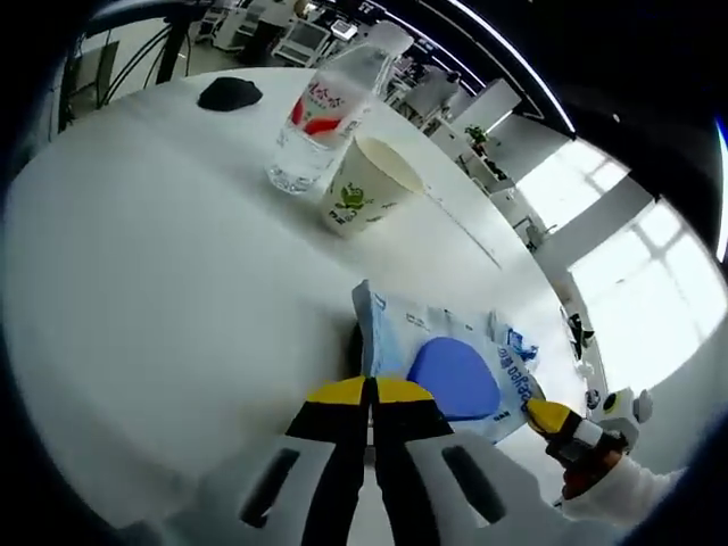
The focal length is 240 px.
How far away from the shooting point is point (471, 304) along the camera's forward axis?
32.4 centimetres

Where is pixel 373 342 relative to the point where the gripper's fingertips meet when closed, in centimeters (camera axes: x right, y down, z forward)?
(0.4, -1.1, 0.4)

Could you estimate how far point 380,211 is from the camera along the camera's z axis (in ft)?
0.657

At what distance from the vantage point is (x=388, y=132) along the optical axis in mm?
541

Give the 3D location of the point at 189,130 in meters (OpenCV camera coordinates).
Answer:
(-0.193, -0.150, 0.165)

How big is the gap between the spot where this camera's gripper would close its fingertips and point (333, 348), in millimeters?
44

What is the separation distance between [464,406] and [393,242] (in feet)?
0.627

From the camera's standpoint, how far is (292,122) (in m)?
0.160

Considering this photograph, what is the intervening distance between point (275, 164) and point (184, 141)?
0.356 ft

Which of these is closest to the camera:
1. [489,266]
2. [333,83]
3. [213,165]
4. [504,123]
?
[333,83]

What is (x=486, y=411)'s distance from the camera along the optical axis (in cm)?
15.8

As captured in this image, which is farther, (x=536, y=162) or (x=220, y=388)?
(x=536, y=162)

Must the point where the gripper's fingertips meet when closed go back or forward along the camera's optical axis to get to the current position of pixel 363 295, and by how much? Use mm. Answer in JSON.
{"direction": "forward", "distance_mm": 28}

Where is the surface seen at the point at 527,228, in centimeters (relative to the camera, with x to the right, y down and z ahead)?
(205.0, -57.3, 264.3)

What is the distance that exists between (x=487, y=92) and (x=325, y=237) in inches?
239.44

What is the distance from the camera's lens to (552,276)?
1447mm

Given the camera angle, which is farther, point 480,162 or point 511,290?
point 480,162

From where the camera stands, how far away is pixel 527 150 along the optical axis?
12.688 ft

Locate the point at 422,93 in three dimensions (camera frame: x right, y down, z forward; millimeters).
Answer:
(568, -1970, 2085)

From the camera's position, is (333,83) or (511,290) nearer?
(333,83)

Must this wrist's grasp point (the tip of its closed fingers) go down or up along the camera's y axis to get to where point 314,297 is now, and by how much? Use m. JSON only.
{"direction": "up", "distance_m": 0.031}

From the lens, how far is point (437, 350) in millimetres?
163

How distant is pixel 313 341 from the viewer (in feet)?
0.508

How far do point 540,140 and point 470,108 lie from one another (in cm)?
176.6

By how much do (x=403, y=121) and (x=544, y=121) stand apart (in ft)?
18.700

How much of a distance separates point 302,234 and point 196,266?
9.4cm

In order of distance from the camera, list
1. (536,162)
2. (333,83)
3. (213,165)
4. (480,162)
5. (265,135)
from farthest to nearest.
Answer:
(536,162)
(480,162)
(265,135)
(213,165)
(333,83)
